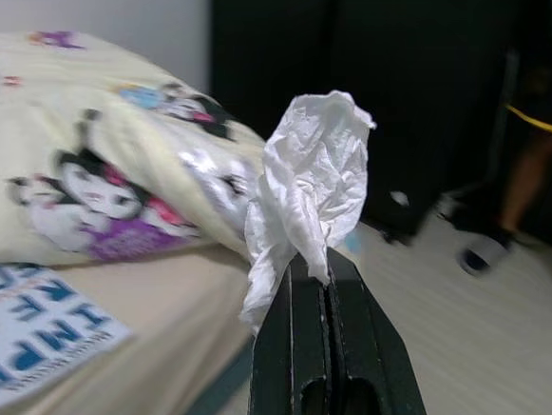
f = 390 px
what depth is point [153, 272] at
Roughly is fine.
22 inches
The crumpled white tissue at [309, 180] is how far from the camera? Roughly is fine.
5 inches
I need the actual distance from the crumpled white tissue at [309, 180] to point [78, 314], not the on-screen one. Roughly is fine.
18 inches
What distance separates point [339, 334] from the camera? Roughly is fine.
3 inches
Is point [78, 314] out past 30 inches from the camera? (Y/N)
N
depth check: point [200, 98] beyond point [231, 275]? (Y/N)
Y
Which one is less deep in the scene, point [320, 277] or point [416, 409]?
point [416, 409]
